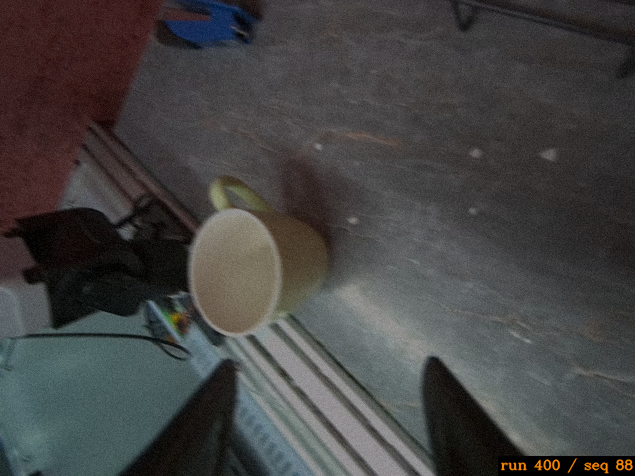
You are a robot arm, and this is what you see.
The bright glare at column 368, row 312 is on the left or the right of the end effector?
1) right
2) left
1) right
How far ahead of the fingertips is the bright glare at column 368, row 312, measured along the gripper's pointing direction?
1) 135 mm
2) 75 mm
1) 135 mm
